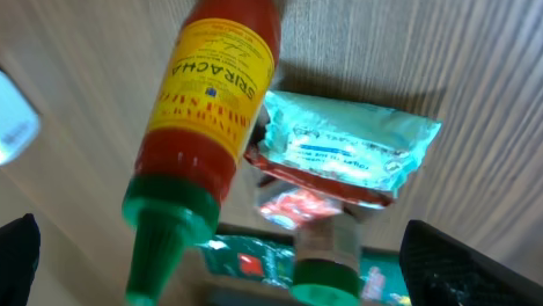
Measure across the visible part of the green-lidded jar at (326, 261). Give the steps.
Physical size ≈ 5.8 cm
Edge pixels: (296, 261), (358, 261)
Size in pixels = 358 - 296 = 62 px
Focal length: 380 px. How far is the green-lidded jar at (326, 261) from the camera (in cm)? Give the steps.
Distance from the camera = focal length × physical size / size in pixels = 380 × 5.8 / 62 = 35.5 cm
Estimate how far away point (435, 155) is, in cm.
30.3
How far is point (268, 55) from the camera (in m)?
0.20
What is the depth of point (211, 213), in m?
0.15
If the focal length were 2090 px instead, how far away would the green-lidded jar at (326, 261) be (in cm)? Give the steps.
Distance from the camera = focal length × physical size / size in pixels = 2090 × 5.8 / 62 = 195.5 cm
